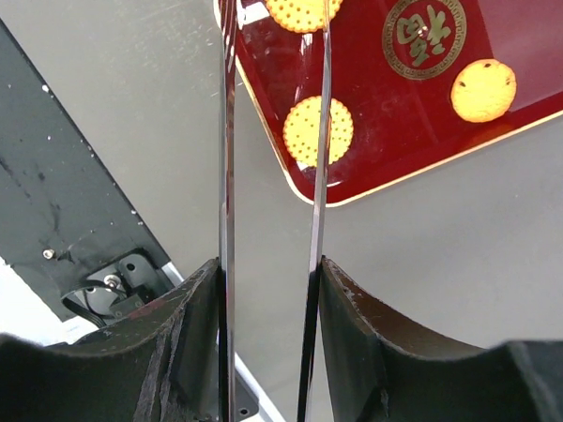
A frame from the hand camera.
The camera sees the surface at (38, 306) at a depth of 12 inches.
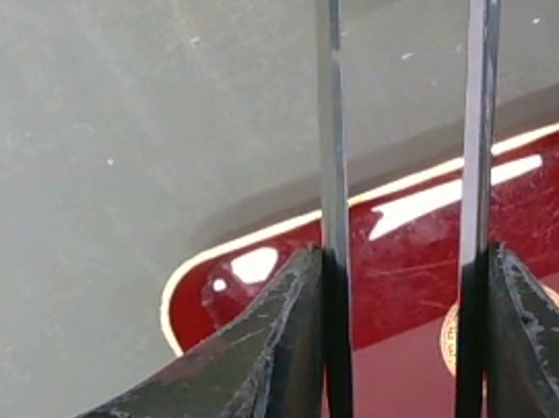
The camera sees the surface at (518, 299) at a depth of 4 inches.
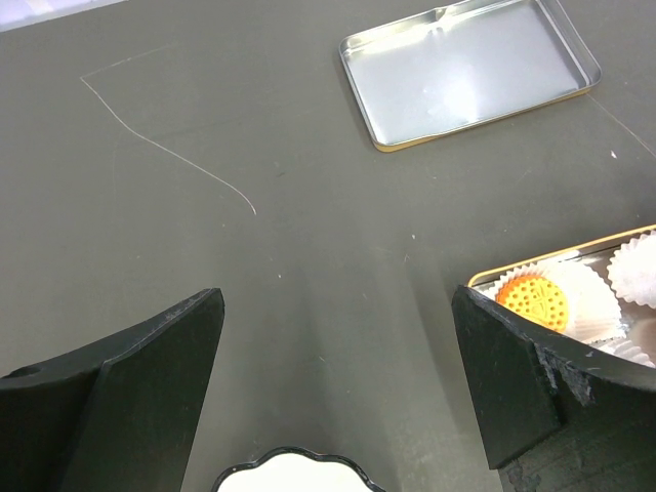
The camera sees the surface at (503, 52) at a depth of 14 inches.
